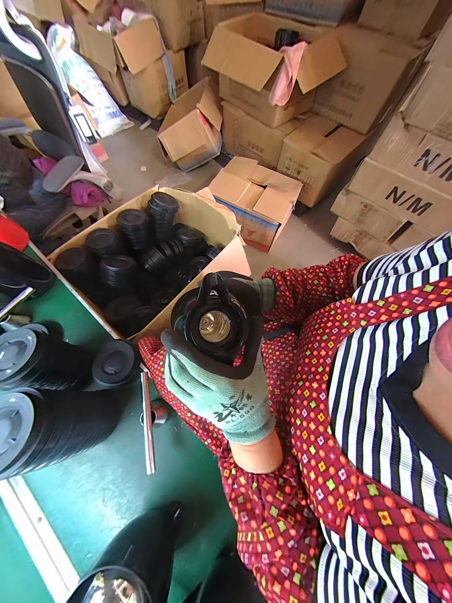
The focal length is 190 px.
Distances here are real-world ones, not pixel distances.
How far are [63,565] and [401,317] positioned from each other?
739mm

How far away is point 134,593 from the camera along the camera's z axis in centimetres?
27.5

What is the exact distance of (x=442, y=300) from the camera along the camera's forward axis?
0.625ft

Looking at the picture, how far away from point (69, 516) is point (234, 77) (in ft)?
7.576

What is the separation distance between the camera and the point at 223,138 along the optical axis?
6.089ft

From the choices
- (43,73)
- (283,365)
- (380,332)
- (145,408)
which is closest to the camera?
(380,332)

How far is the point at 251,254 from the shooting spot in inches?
64.34

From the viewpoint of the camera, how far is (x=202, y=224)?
38.59 inches

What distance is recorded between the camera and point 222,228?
87.0 centimetres

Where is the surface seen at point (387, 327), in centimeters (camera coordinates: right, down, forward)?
(18.6, 3.0, 22.0)

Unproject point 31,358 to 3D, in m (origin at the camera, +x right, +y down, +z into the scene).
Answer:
(-0.407, 0.119, 0.400)

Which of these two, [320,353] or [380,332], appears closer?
[380,332]

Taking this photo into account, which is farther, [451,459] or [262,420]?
[262,420]

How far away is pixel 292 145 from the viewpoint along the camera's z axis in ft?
4.870

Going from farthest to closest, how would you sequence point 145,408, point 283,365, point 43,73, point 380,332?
point 43,73, point 145,408, point 283,365, point 380,332

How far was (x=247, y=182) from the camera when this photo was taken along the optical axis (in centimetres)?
140.4

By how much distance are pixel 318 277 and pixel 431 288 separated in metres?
0.190

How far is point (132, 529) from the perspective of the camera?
0.353 metres

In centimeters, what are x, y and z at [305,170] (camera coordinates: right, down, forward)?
(62.0, -102.0, 148.6)

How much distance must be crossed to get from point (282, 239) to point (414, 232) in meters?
0.907

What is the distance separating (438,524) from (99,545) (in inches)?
23.37

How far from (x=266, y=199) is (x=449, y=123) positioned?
892 mm

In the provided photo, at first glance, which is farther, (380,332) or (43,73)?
(43,73)
